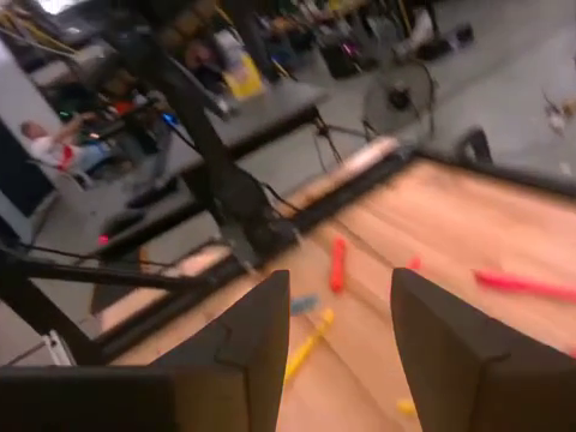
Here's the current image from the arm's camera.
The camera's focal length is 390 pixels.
**Question:** How far away does the spot at 509,137 sit from the point where this was shot (m)?
**Answer:** 2.34 m.

**Question:** From where the camera stands, is the spot at 15,340 or the spot at 298,37 closer?
**Answer:** The spot at 15,340, it seems.

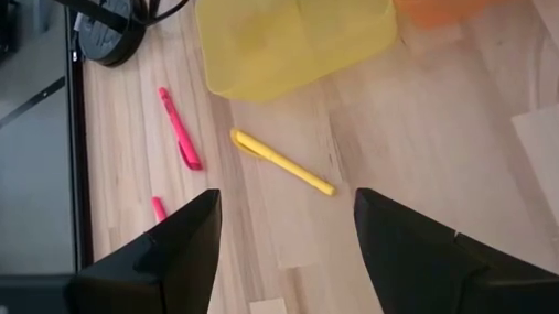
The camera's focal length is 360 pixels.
**Question:** How far away does the spot at 285,299 sit from the point where this was shot (m)?
**Answer:** 0.36 m.

**Question:** From where the camera stands, is the spot at 305,293 or the spot at 509,47 closer?
**Answer:** The spot at 509,47, it seems.

